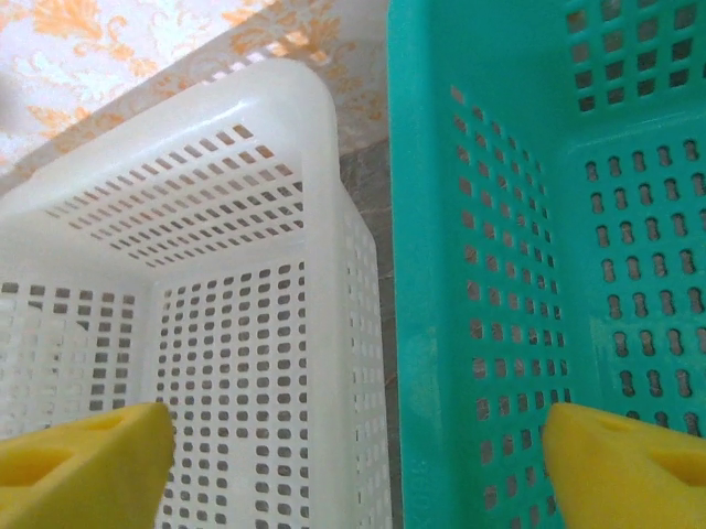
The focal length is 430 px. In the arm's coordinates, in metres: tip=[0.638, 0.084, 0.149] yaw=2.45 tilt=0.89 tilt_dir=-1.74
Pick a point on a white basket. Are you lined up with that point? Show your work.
White basket: pixel (188, 261)
Where the gripper would land, going straight down: (497, 404)
Offset right in the picture ≈ -0.197 m
Offset up in the picture ≈ 0.091 m
Picture right, in the arm's axes = (cos(yaw), sin(yaw)) = (cos(2.45), sin(2.45)) = (-0.770, 0.638)
Picture up, in the arm's axes = (-sin(yaw), cos(yaw)) = (-0.638, -0.770)
Move = offset right * picture right + offset up * picture up = -0.197 * (-0.770, 0.638) + 0.091 * (-0.638, -0.770) = (0.094, -0.196) m
Target = tip + move = (0.638, 0.084) + (0.094, -0.196) = (0.732, -0.112) m
Distance to move = sqrt(0.094^2 + (-0.196)^2) = 0.217 m
Lined up (within 0.02 m)? 0.217 >= 0.02, so no
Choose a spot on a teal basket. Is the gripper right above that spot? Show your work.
Teal basket: pixel (547, 118)
Where the gripper would land, going straight down: (497, 404)
Offset right in the picture ≈ 0.038 m
Offset up in the picture ≈ 0.121 m
Picture right, in the arm's axes = (cos(yaw), sin(yaw)) = (cos(2.45), sin(2.45)) = (-0.770, 0.638)
Picture up, in the arm's axes = (-sin(yaw), cos(yaw)) = (-0.638, -0.770)
Move = offset right * picture right + offset up * picture up = 0.038 * (-0.770, 0.638) + 0.121 * (-0.638, -0.770) = (-0.106, -0.069) m
Target = tip + move = (0.638, 0.084) + (-0.106, -0.069) = (0.532, 0.015) m
Distance to move = sqrt((-0.106)^2 + (-0.069)^2) = 0.126 m
Lined up (within 0.02 m)? 0.126 >= 0.02, so no
